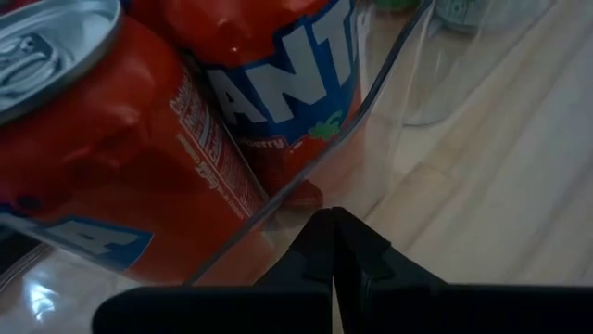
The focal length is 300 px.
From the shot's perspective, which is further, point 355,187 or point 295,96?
point 355,187

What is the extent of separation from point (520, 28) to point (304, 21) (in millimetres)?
227

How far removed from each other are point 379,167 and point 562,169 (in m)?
0.095

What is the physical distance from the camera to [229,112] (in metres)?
0.111

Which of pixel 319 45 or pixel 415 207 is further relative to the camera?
pixel 415 207

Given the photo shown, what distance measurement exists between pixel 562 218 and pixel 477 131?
0.210 ft

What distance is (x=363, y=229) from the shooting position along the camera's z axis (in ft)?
0.277

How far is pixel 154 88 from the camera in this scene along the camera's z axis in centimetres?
8.1

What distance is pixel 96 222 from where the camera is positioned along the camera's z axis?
0.284 ft

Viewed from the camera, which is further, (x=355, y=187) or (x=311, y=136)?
(x=355, y=187)

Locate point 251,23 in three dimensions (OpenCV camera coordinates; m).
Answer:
(-0.014, -0.043, 0.087)

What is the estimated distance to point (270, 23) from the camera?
0.288 ft

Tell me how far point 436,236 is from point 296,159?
8.5 centimetres

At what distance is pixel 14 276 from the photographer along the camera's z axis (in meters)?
0.195

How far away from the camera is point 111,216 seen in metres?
0.088

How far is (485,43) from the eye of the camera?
227mm

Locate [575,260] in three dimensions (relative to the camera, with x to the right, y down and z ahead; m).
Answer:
(0.124, 0.040, 0.133)
